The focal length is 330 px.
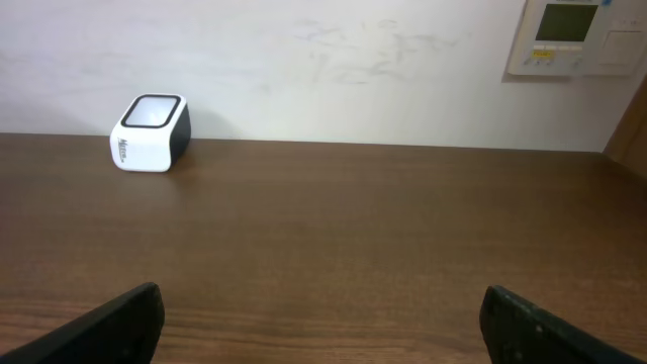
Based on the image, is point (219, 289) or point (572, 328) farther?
point (219, 289)

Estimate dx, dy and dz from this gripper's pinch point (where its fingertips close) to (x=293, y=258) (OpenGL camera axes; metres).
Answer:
(-0.028, -0.048, -0.254)

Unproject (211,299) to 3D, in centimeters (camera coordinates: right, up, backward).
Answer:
(-9.9, -10.9, -29.8)

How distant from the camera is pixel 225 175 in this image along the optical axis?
1.646 ft

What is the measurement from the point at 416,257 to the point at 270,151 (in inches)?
12.94

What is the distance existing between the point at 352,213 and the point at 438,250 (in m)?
0.113

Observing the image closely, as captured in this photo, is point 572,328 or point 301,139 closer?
point 572,328

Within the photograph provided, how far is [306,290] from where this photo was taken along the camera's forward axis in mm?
312

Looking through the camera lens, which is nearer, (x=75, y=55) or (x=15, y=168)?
(x=15, y=168)

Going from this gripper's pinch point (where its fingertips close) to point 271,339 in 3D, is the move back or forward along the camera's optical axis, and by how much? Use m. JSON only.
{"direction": "forward", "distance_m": 0.171}

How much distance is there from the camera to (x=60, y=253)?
341 mm

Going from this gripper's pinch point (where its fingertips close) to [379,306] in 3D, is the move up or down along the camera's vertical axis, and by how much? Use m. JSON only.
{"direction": "down", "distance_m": 0.080}

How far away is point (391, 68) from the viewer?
565mm

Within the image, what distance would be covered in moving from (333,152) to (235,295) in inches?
13.60

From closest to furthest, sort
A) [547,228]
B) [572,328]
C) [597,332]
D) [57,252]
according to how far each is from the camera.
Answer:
[572,328] < [597,332] < [57,252] < [547,228]

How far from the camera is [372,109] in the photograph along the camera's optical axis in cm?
60.0

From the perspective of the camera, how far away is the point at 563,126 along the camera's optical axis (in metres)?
0.620

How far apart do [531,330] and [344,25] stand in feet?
1.774

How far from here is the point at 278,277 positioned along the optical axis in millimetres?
325

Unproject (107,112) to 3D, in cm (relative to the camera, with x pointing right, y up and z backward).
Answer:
(-39.1, 12.5, -59.8)

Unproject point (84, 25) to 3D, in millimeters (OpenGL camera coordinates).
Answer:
(-384, 252, -528)

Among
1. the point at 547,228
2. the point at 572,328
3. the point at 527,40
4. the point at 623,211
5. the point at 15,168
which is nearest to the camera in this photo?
the point at 572,328

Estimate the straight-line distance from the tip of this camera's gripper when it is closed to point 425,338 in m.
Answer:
0.220

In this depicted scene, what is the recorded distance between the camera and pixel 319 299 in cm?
30.3

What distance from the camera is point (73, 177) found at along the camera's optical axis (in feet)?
1.563

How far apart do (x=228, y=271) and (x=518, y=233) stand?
347 mm

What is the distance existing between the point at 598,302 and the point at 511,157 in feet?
1.148
